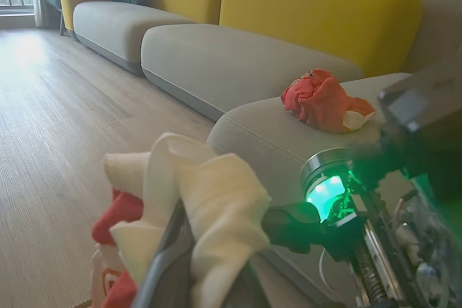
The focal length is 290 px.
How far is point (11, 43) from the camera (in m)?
2.461
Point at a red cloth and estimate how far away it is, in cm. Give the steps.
Location: (317, 98)
Edges: (310, 125), (341, 86)
Span in the image = sqrt((341 - 310)^2 + (125 - 86)^2) = 50 px
Physical span: about 9.9 cm
Distance = focal length * physical span / span in the image = 290 * 9.9 / 50 = 57.4 cm
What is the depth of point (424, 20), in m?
1.487
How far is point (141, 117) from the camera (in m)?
1.449
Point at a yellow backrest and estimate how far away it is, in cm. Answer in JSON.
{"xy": [348, 18], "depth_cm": 137.2}
